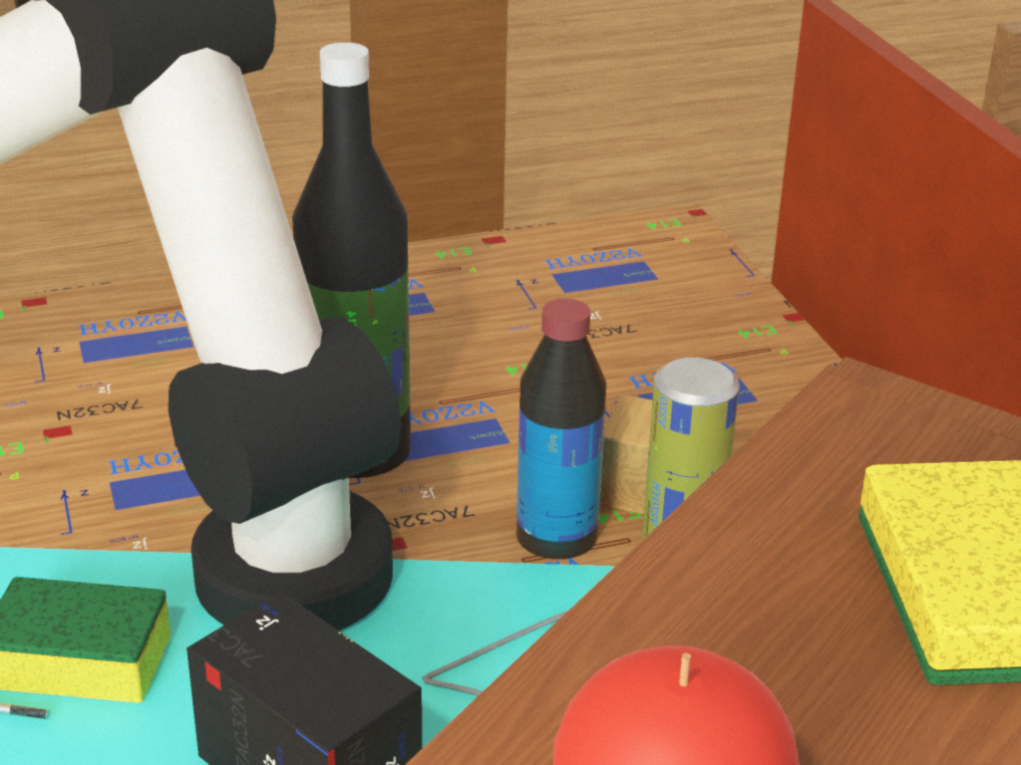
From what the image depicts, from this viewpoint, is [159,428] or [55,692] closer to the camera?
[55,692]

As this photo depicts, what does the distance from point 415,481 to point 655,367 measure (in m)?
0.24

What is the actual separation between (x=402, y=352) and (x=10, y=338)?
36.9cm

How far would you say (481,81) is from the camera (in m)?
2.58

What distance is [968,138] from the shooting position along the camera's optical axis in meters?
1.28

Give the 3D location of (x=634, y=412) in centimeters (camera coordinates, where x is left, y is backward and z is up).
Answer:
(-8.5, -116.0, -2.1)

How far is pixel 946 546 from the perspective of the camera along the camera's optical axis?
0.60 metres

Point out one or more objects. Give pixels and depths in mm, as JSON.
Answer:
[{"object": "box", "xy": [298, 694], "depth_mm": 881}, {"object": "bolt", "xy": [24, 711], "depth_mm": 974}]

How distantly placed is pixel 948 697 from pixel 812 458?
142 millimetres

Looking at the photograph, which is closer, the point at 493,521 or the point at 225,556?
the point at 225,556

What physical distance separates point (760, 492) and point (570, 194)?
2549 mm

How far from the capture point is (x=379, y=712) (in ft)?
2.86

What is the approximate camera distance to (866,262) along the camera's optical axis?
1.46 meters

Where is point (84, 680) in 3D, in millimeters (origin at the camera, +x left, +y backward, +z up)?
(248, -984, -174)

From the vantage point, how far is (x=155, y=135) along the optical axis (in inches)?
37.81

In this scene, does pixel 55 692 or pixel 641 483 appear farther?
pixel 641 483

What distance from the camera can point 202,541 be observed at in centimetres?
106.5

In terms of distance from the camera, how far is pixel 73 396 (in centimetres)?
126.7
